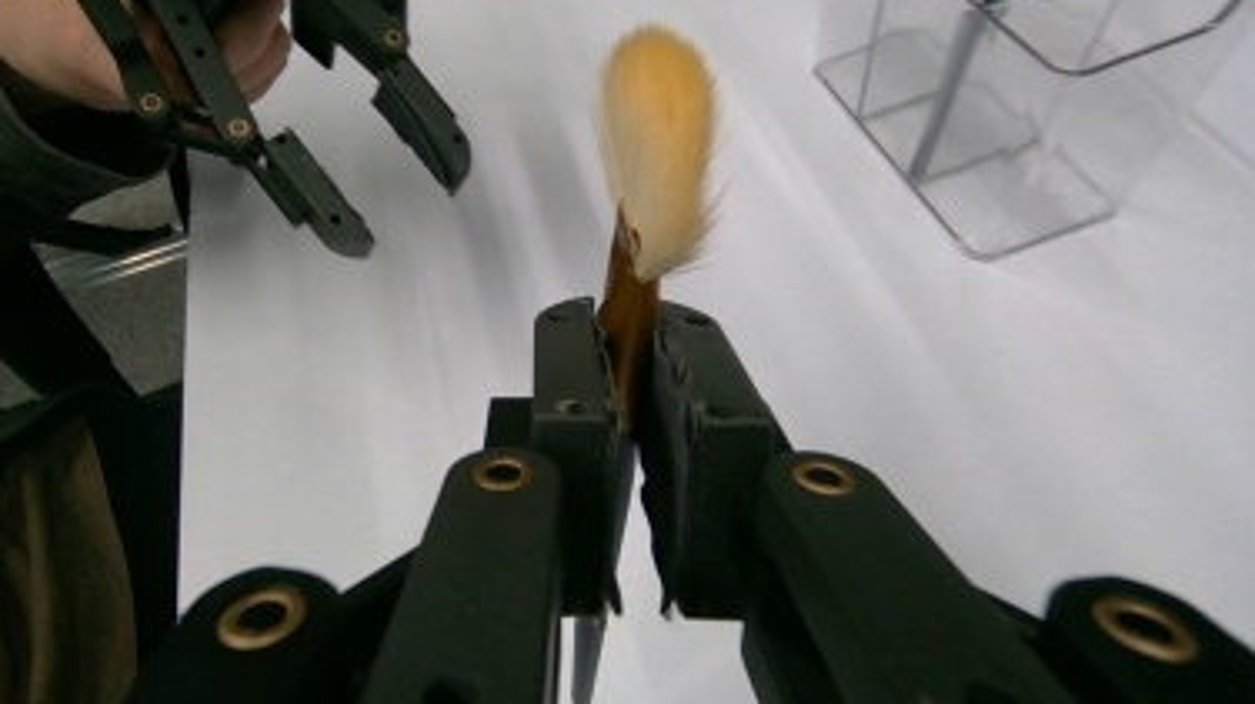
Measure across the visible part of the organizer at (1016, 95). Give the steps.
Physical span ≈ 13.7 cm
Edges: (822, 81), (1206, 81)
Span in the image = 1206 − 822 = 384 px
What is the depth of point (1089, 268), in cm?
25.8
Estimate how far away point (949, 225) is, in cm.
27.4
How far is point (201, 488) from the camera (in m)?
0.280
